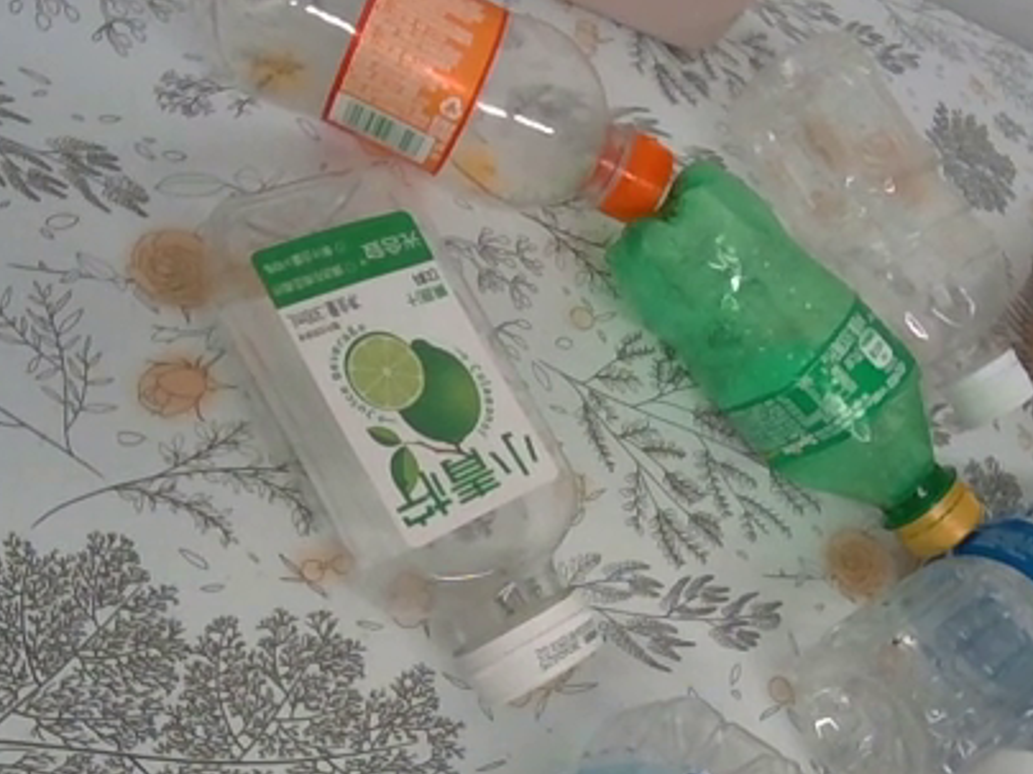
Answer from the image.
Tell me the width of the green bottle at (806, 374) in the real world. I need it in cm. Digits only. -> 6.0
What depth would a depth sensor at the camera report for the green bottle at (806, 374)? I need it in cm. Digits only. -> 33.2
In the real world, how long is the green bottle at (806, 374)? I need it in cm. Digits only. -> 15.7
